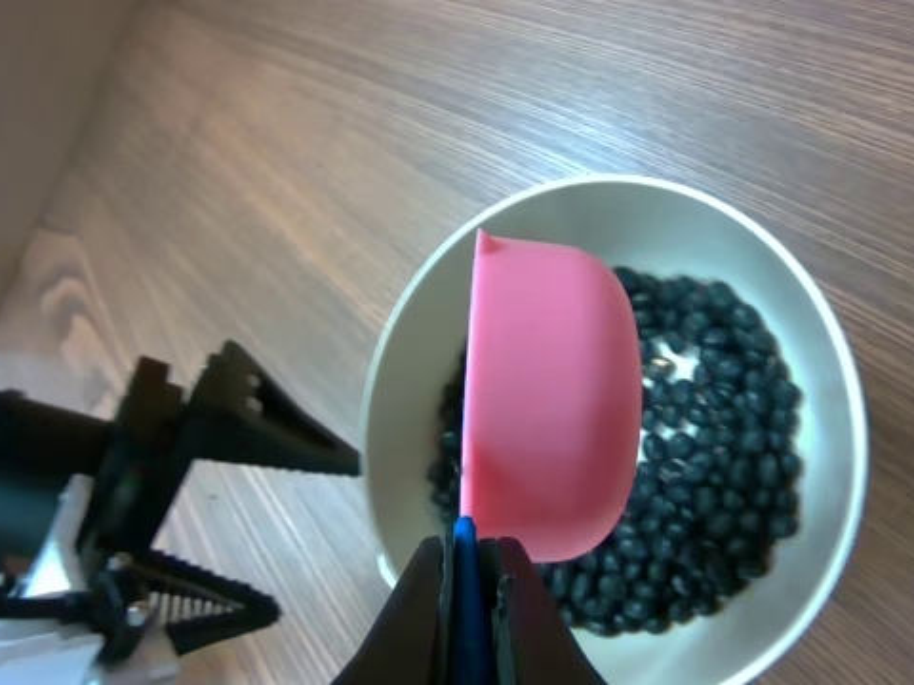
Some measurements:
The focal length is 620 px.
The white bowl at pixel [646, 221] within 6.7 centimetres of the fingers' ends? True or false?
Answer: False
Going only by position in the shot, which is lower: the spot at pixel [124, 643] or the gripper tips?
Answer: The spot at pixel [124, 643] is lower in the shot.
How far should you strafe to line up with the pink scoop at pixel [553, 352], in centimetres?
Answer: Best guess: 1.6 centimetres right.
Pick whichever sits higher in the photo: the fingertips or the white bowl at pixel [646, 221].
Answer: The white bowl at pixel [646, 221] is higher in the photo.
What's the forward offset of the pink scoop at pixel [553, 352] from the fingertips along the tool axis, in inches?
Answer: The pink scoop at pixel [553, 352] is 1.6 inches ahead.
